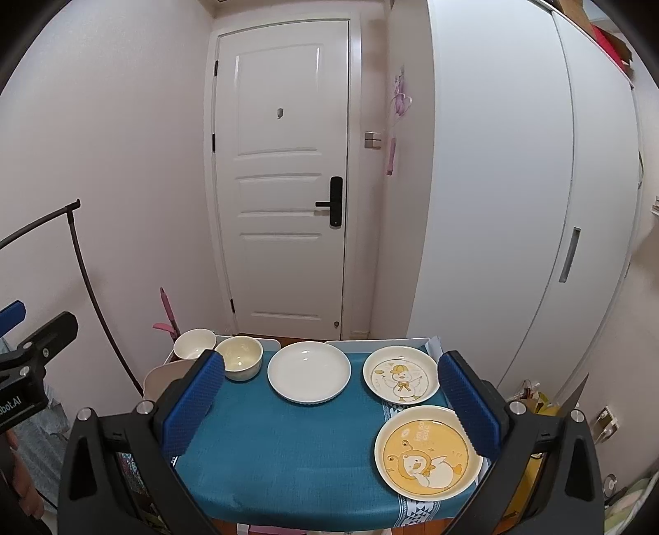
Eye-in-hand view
### Quick one: depth of the point at x=463, y=309 (mm)? Number only.
605

### Report the depth value at the point at x=151, y=145. In mm, please. Number only.
663

### How far is the point at x=500, y=135 from me, looking through this camera (mm)? Number only.
380

### Which one is less deep in the scene, the point at x=377, y=184 or the point at x=464, y=324?
point at x=464, y=324

### Which has the lower depth value, the point at x=444, y=210 or the point at x=201, y=314?
point at x=444, y=210

